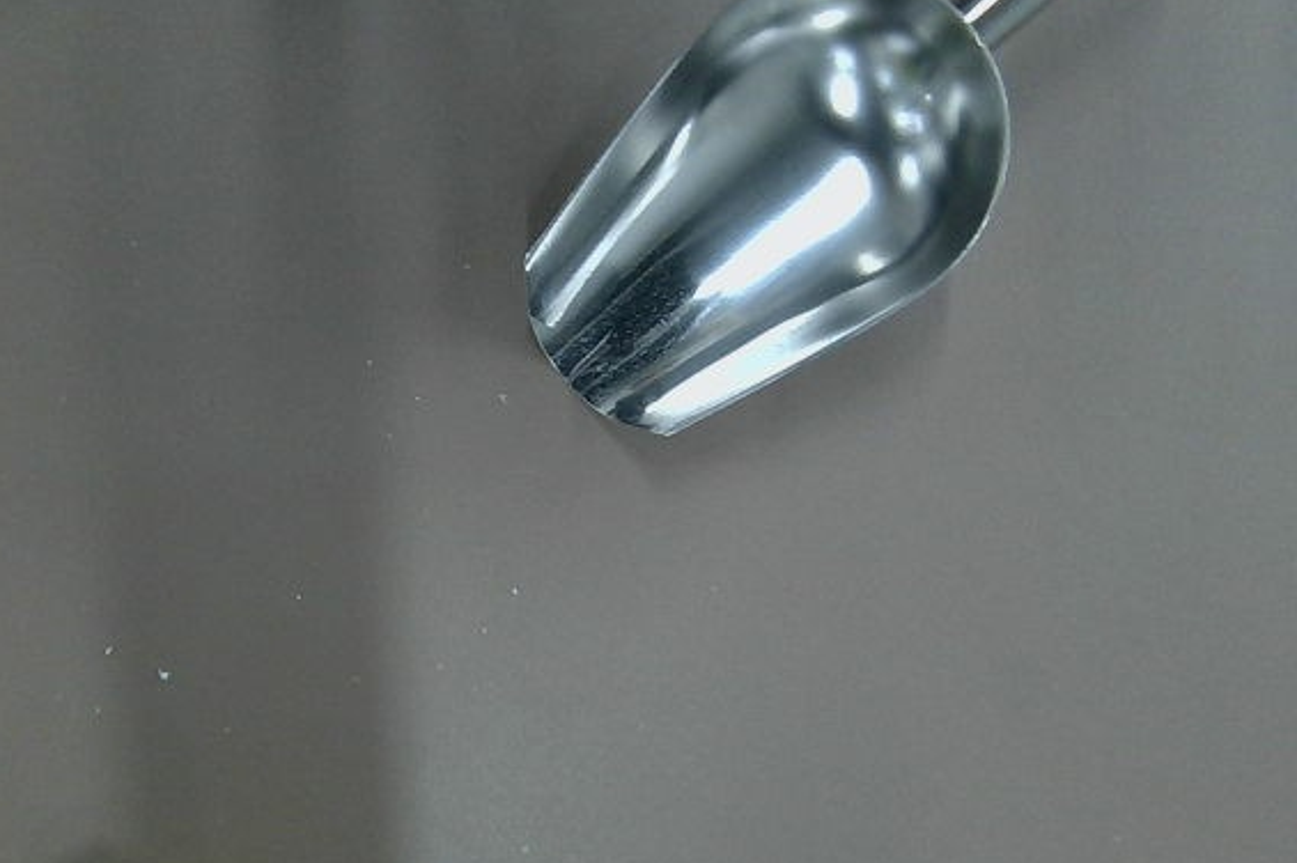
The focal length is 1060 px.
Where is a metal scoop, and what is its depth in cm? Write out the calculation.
Location: (783, 198)
Edges: (699, 37), (940, 279)
Size in pixels = √((940 - 699)² + (279 - 37)²) = 342 px
Physical size ≈ 9.8 cm
Distance from the camera = focal length × physical size / size in pixels = 1060 × 9.8 / 342 = 30.4 cm
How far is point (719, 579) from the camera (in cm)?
34.7
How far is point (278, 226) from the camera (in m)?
0.34
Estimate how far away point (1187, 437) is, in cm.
34.5
